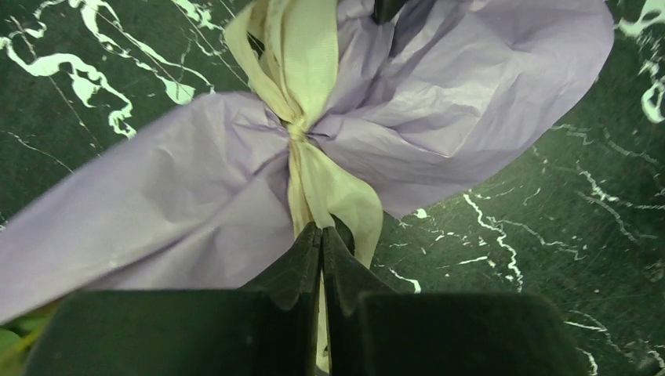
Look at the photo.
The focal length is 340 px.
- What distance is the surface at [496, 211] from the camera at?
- ~207 millimeters
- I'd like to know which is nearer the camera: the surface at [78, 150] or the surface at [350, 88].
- The surface at [350, 88]
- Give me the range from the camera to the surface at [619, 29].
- ~192 millimeters
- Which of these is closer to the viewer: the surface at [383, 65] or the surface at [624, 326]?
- The surface at [383, 65]
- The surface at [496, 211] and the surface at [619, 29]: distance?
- ~123 millimeters
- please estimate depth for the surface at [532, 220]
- ~207 millimeters
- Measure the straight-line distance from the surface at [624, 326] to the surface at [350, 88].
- ~228 millimeters
